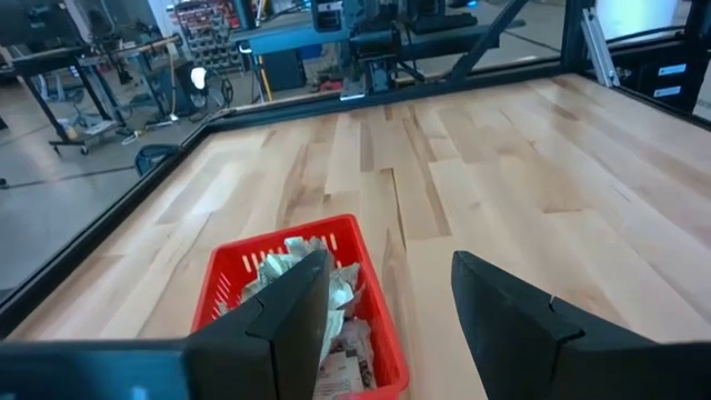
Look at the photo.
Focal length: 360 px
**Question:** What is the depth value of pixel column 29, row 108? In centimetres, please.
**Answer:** It's 337.4 centimetres away.

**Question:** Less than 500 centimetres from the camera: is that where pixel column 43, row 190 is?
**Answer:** yep

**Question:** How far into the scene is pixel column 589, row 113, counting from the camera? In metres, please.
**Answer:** I'd estimate 0.374 metres.

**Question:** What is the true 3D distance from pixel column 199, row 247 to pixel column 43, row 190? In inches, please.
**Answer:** I get 107.9 inches.

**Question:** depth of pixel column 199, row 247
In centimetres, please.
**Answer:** It's about 31.1 centimetres away.

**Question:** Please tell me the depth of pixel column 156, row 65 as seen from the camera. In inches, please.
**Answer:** Pixel column 156, row 65 sits about 117.2 inches away.

